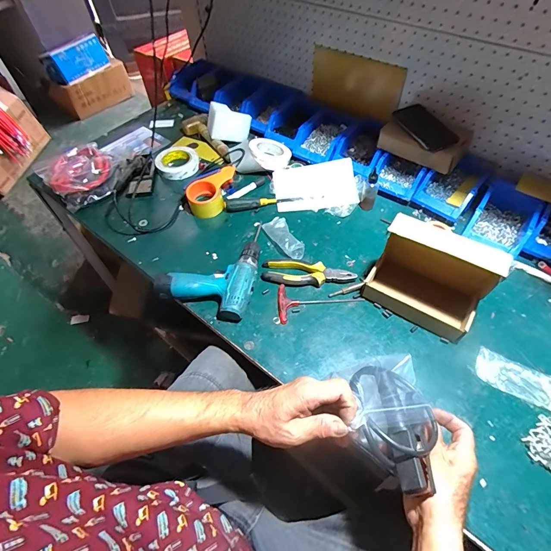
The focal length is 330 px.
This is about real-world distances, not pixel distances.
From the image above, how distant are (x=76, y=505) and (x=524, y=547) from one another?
1.845 ft

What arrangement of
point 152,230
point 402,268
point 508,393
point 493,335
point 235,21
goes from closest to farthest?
point 508,393 < point 493,335 < point 402,268 < point 152,230 < point 235,21

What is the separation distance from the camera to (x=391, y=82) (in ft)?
3.426

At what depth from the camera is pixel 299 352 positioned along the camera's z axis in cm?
63.1

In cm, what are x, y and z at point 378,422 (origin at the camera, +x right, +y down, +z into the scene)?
(12.3, 17.7, 39.9)

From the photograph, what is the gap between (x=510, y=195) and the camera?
770mm

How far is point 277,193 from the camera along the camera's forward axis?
0.877 metres

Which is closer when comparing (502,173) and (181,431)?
(181,431)

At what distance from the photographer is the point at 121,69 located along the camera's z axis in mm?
2020

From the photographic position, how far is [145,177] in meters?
0.908

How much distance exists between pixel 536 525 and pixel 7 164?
2.225 meters

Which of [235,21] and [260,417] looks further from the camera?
[235,21]

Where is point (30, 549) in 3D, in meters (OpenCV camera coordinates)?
(-0.147, 0.164, 0.199)

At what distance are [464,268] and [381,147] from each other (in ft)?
1.211

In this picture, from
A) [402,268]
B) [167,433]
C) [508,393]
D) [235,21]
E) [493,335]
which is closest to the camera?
[167,433]

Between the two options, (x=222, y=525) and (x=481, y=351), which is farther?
(x=481, y=351)

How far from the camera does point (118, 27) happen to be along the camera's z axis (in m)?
2.092

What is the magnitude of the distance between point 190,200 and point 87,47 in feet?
5.859

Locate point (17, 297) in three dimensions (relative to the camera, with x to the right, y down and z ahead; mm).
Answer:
(-1189, 100, 1531)

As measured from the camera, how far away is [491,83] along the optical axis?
2.363ft

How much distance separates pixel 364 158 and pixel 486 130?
0.292 m

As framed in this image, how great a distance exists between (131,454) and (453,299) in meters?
0.654

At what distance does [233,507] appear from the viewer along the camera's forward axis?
1.537 ft
